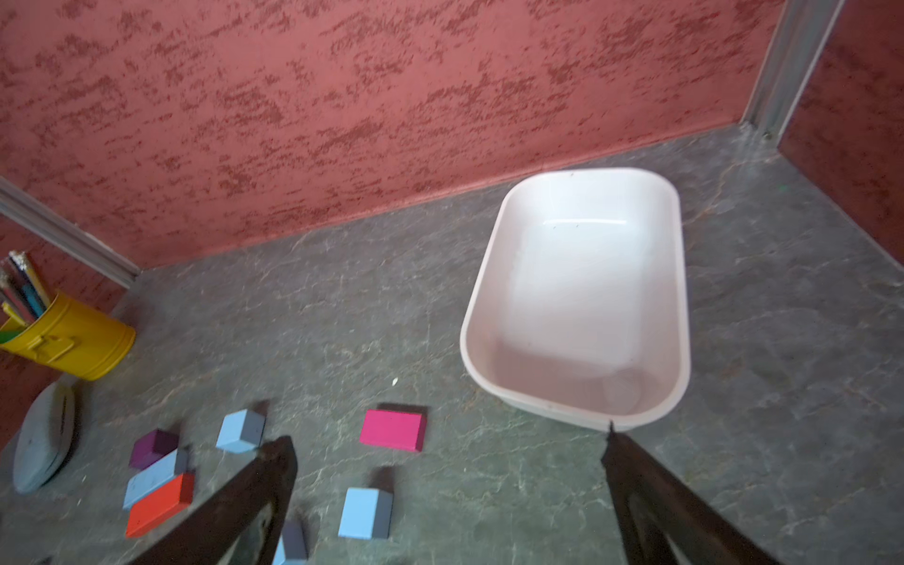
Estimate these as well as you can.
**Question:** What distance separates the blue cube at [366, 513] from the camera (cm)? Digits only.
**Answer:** 25

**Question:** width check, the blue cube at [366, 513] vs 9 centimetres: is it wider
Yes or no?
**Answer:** no

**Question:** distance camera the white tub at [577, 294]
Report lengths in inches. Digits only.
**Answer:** 13

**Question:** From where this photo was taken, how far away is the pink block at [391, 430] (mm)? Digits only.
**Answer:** 299

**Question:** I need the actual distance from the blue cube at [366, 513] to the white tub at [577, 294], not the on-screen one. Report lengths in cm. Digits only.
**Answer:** 27

